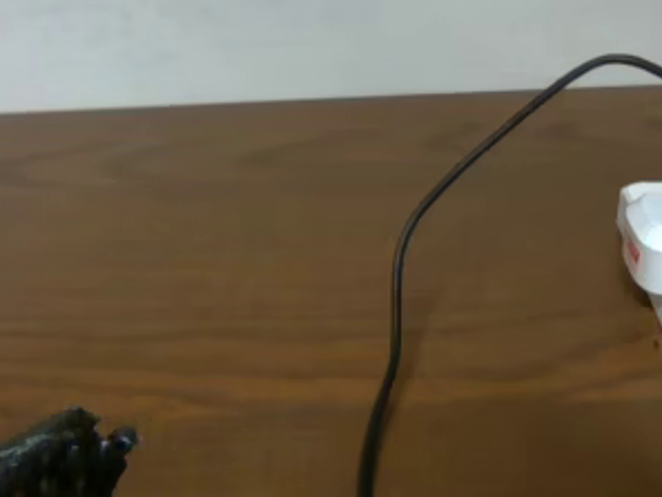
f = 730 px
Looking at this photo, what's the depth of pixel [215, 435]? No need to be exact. approx. 0.33 metres
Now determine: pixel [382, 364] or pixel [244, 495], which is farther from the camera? pixel [382, 364]
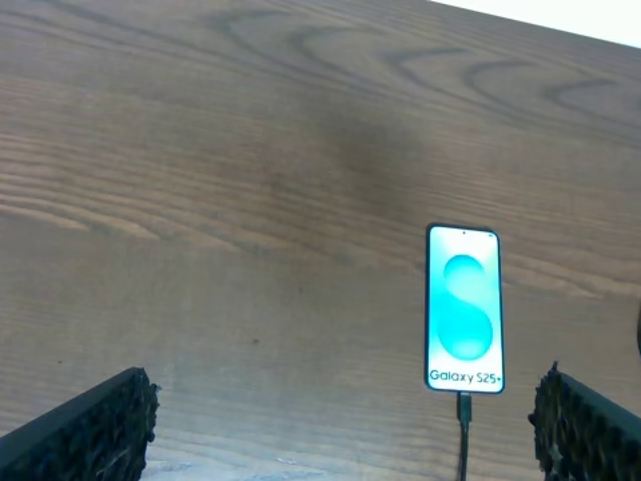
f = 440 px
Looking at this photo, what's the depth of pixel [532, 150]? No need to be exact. approx. 0.48 metres
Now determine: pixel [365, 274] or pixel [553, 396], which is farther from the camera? pixel [365, 274]
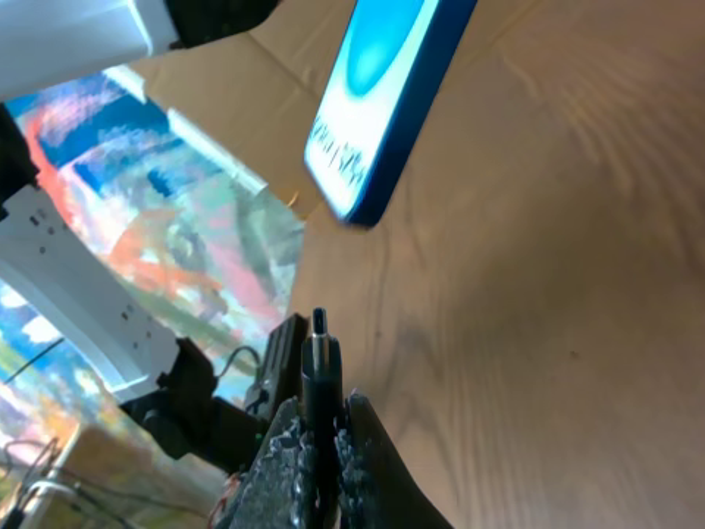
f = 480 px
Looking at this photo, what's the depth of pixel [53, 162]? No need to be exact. approx. 0.92 metres
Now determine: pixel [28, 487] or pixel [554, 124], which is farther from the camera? pixel [28, 487]
